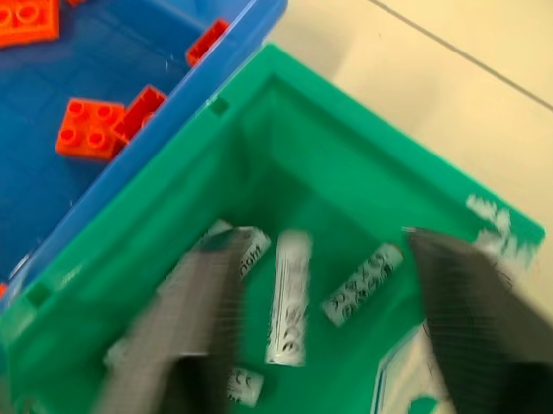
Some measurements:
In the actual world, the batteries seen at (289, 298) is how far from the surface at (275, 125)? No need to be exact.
3 in
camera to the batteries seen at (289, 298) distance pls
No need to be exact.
7 in
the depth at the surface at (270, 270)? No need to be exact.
8 in
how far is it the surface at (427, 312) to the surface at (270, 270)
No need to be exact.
5 in
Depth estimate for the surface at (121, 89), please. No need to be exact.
9 in
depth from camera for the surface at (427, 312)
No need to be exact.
3 in
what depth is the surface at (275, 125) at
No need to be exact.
7 in
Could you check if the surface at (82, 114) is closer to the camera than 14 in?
Yep
